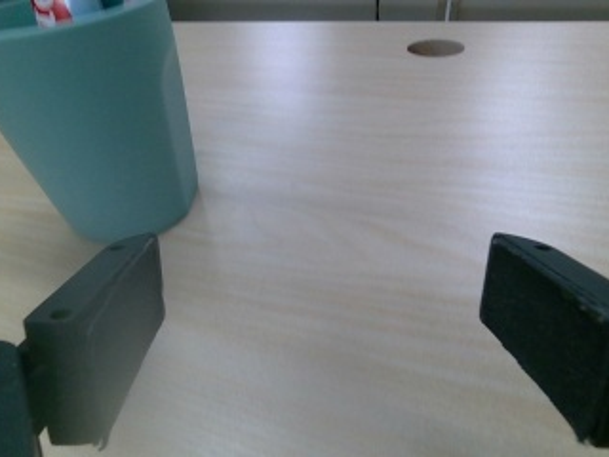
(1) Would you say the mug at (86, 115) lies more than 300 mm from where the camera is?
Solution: no
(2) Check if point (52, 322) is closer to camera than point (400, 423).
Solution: yes
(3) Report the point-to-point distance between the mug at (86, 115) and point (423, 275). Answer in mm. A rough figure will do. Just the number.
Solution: 149
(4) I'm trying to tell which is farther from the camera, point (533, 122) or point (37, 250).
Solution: point (533, 122)
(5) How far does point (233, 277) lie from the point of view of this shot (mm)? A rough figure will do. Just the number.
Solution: 178
